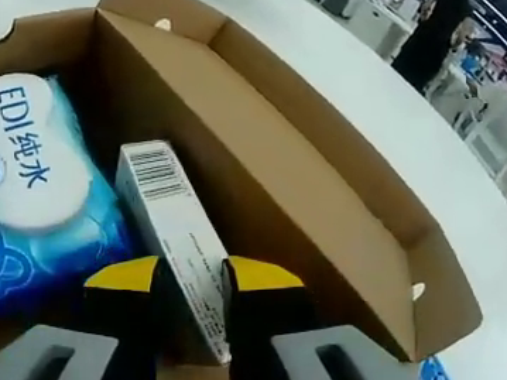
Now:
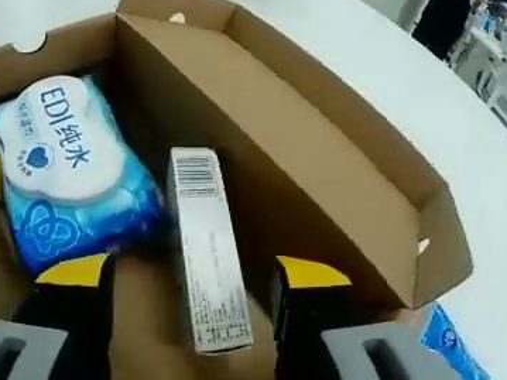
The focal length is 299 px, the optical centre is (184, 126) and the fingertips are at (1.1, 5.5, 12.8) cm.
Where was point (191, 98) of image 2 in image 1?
[171, 108]
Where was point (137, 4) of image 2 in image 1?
[121, 2]
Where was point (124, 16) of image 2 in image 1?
[105, 12]
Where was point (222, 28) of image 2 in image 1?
[209, 42]
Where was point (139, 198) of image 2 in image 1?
[107, 230]
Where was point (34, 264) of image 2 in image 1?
out of view
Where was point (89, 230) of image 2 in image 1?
[46, 267]
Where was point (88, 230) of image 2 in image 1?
[44, 267]
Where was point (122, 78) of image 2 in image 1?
[94, 84]
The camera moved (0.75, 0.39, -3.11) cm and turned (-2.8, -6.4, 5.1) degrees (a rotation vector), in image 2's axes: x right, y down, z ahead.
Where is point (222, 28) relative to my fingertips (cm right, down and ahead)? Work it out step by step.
Match in image 1: (209, 42)
Lens distortion: too large to triangulate
Depth ≈ 33.1 cm
Right of the camera ≈ 4.4 cm
Down from the camera ≈ -11.3 cm
Offset = (right, down, depth) − fingertips = (4.4, -11.3, 33.1) − (1.1, 5.5, 12.8) = (3.3, -16.8, 20.3) cm
If I closed now, would that point be between the fingertips? no
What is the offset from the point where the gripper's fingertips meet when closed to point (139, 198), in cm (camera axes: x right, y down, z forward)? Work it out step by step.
Match in image 1: (107, 230)
Lens distortion: too large to triangulate
Depth ≈ 16.5 cm
Right of the camera ≈ -2.6 cm
Down from the camera ≈ 4.1 cm
Offset = (right, down, depth) − fingertips = (-2.6, 4.1, 16.5) − (1.1, 5.5, 12.8) = (-3.7, -1.4, 3.7) cm
If I closed now, would that point be between the fingertips? no
